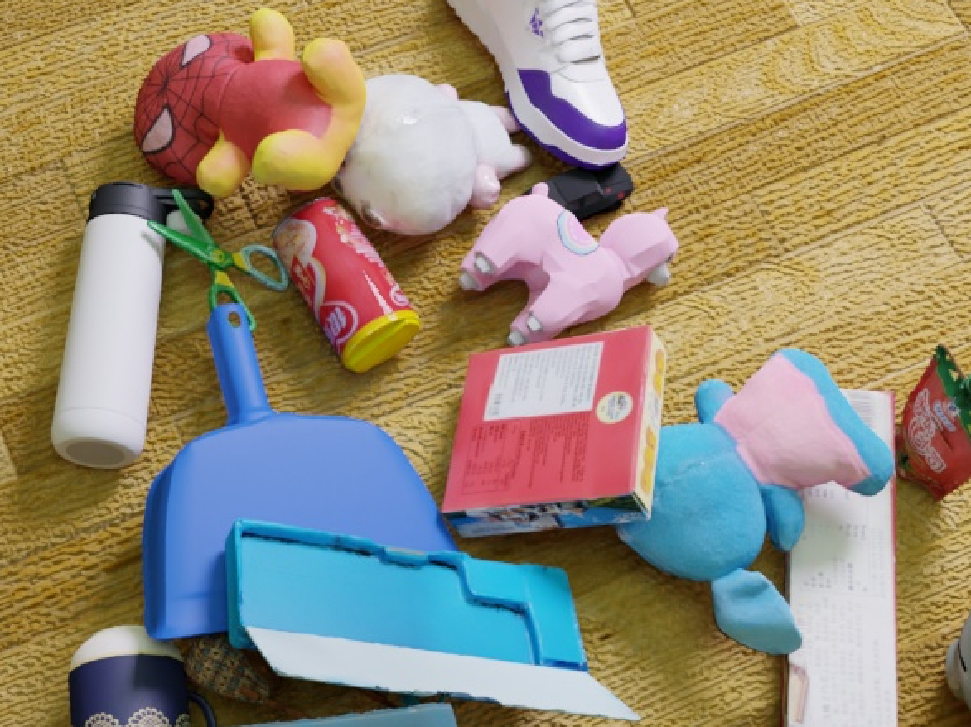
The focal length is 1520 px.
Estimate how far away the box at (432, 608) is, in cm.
97.7
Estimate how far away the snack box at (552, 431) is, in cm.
108.5
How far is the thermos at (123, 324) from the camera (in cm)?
116.3
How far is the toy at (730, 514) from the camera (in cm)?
107.0
